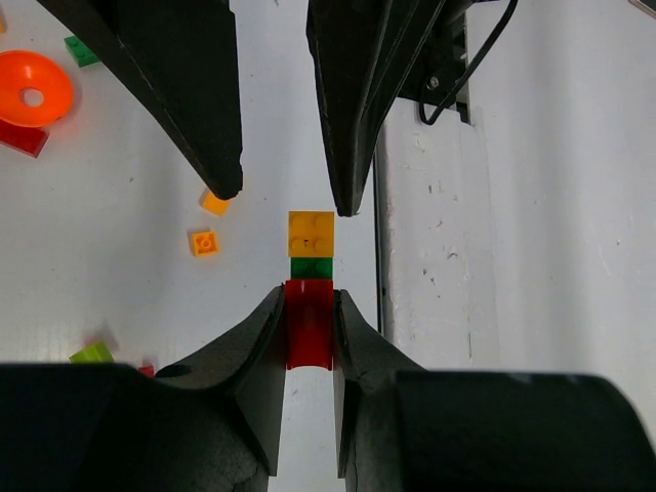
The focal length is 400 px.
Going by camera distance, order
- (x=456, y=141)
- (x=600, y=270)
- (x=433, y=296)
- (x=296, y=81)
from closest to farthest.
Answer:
(x=296, y=81) → (x=433, y=296) → (x=456, y=141) → (x=600, y=270)

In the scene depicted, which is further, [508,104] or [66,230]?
[508,104]

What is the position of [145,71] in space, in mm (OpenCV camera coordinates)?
(-46, -45, 101)

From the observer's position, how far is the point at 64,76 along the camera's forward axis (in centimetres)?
24.7

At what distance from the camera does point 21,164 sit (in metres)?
0.248

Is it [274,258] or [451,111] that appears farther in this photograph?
[451,111]

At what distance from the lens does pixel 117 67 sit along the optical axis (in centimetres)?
10.2

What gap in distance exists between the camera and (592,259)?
49.6cm

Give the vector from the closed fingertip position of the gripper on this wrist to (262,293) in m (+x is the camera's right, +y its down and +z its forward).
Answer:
(-0.043, 0.017, 0.157)

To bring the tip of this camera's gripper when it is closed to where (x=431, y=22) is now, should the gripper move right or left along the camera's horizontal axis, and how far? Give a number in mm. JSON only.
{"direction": "right", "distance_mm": 38}

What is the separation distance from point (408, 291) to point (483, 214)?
133 mm

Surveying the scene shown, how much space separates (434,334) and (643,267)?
376 mm

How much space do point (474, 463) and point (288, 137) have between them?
32.0 cm

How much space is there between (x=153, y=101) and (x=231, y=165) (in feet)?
0.129

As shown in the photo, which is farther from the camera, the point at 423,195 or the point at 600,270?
the point at 600,270

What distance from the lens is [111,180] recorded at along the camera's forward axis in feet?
0.883

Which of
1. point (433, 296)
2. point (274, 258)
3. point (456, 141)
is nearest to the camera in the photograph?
point (274, 258)

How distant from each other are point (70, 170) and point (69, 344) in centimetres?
11.2

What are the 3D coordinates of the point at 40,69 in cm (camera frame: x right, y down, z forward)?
(-17.6, -11.1, 24.5)

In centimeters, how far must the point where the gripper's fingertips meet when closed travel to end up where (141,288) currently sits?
17.1

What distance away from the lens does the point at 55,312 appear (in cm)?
24.9

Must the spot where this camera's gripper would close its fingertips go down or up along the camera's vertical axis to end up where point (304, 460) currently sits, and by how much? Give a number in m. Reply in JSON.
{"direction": "down", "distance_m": 0.017}

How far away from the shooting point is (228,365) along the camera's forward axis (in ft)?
0.254

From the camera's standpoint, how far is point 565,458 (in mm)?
31

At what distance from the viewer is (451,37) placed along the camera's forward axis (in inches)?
15.86

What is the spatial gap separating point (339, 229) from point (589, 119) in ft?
1.315

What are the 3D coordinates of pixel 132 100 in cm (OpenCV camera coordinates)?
(-13.6, -10.4, 27.9)
